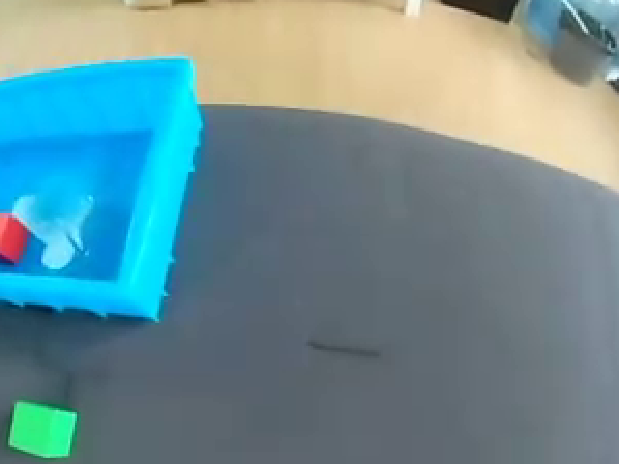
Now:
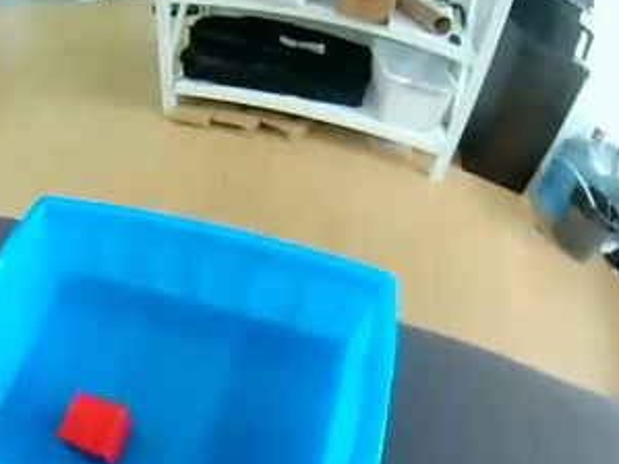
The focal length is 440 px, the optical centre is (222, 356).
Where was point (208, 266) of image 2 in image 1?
[68, 100]
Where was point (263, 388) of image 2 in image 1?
[129, 179]
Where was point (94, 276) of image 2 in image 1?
[4, 138]
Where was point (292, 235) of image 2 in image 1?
[269, 85]
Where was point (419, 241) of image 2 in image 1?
[400, 73]
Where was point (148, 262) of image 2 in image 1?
[31, 113]
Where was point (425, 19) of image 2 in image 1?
out of view
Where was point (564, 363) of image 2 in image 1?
hidden
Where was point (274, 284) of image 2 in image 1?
[116, 97]
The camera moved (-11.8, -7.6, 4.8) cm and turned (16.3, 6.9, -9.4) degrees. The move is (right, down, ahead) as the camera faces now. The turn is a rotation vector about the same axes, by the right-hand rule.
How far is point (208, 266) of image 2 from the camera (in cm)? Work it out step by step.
Same point in image 1: (68, 100)
Lens distortion: too large to triangulate
Depth ≈ 26.2 cm
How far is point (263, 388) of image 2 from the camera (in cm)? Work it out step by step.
Same point in image 1: (129, 179)
Lens distortion: too large to triangulate
Depth ≈ 27.4 cm
